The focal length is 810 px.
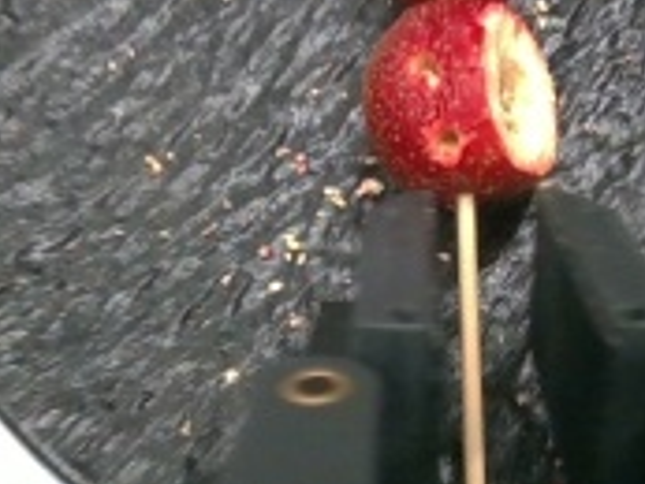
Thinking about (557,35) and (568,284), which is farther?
(557,35)

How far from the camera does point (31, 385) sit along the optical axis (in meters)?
0.112

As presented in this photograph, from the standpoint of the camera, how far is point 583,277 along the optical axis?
0.264ft

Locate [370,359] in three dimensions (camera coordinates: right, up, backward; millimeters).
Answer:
(5, -11, -73)

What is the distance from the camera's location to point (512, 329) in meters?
0.105

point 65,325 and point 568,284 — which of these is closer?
point 568,284

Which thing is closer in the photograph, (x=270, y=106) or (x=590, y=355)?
(x=590, y=355)

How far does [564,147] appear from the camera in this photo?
0.131 m

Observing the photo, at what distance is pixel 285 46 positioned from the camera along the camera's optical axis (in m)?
0.138

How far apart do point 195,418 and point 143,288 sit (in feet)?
0.069

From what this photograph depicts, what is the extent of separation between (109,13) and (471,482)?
0.310 ft

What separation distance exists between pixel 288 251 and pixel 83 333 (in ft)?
0.103

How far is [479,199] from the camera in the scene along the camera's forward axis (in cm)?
10.1

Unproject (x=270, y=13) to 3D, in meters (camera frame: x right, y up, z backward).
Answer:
(-0.009, 0.040, -0.140)

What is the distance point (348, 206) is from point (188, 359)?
0.034 m

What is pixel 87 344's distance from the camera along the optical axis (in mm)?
116

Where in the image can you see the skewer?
[467, 381]

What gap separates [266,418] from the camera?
6.6 cm
